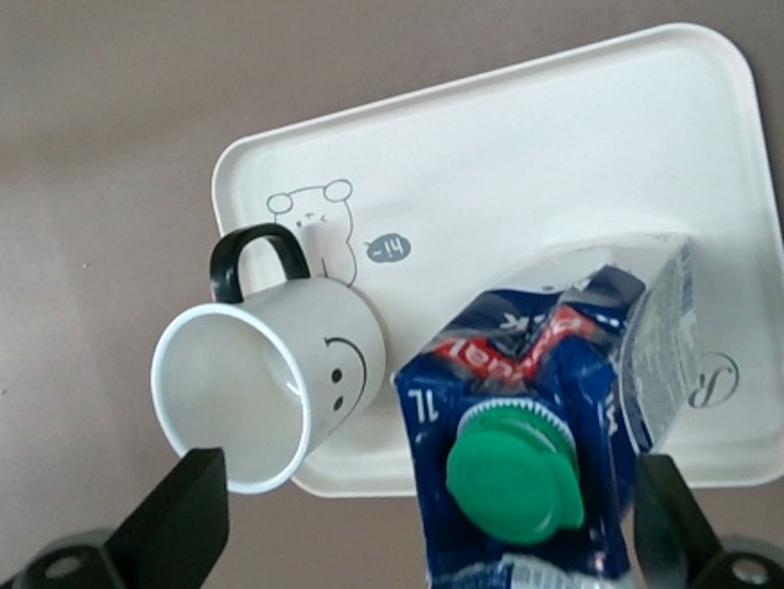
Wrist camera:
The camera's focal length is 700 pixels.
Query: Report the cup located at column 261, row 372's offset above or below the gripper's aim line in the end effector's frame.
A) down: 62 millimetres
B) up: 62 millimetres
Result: A) down: 62 millimetres
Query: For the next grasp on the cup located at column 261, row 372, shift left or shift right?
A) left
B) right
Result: A) left
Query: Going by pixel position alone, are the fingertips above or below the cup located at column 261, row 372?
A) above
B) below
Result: B) below
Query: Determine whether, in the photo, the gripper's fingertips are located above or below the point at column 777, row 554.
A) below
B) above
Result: B) above
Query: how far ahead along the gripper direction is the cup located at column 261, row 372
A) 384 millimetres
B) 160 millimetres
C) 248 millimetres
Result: C) 248 millimetres
